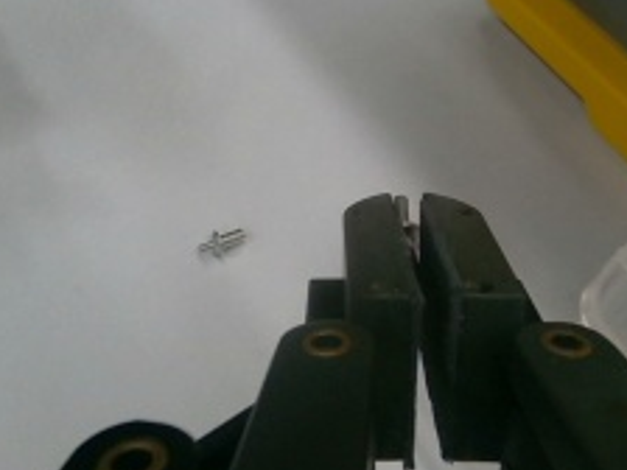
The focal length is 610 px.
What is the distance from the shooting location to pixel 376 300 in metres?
0.079

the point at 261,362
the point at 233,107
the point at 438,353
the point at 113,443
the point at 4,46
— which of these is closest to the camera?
the point at 113,443

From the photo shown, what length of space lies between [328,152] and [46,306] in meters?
0.115

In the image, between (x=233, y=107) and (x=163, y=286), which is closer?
(x=163, y=286)

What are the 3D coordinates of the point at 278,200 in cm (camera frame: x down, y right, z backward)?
(-1.3, -1.3, -22.7)

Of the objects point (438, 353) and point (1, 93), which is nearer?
point (438, 353)

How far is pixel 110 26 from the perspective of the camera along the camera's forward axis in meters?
0.272

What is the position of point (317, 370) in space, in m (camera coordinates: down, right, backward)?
(0.015, 0.001, -0.069)

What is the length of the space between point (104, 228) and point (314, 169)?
80 millimetres

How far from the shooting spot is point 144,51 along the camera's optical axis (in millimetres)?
265

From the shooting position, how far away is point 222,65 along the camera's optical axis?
258 millimetres

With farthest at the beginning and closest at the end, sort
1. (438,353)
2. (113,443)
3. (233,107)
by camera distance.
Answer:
(233,107) > (438,353) > (113,443)

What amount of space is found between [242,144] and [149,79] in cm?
5.3

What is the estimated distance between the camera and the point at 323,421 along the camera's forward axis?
0.061m

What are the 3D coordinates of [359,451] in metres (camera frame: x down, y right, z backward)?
(0.020, 0.004, -0.057)

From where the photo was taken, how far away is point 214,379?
0.200 meters

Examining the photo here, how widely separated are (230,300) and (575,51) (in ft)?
0.507

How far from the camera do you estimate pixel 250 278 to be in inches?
8.42

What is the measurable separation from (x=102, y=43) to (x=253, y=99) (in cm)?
7.6

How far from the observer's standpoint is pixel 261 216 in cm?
22.4

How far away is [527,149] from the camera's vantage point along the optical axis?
8.99 inches

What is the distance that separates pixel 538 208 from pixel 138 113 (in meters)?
0.161
